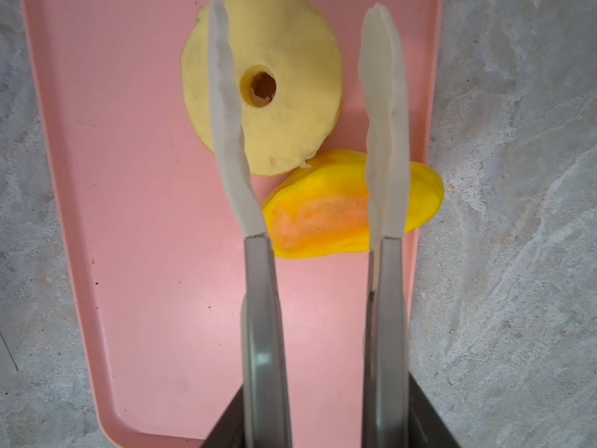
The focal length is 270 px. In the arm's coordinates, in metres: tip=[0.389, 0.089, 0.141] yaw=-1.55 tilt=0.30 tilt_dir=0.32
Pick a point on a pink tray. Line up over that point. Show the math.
Pink tray: at (141, 170)
Spot straight below the gripper: (339, 263)
Offset right in the picture ≈ -0.150 m
Offset up in the picture ≈ 0.067 m
Picture right, in the arm's axes = (cos(yaw), sin(yaw)) = (cos(-1.55), sin(-1.55)) = (0.021, -1.000)
Picture up, in the arm's axes = (-sin(yaw), cos(yaw)) = (1.000, 0.021)
Move = offset right × picture right + offset up × picture up = -0.150 × (0.021, -1.000) + 0.067 × (1.000, 0.021) = (0.064, 0.151) m
New position = tip + move = (0.389, 0.089) + (0.064, 0.151) = (0.453, 0.240) m
Distance to move = √(0.064² + 0.151²) = 0.164 m
Lined up before the move (within 0.02 m)? 0.164 ≥ 0.02, so no
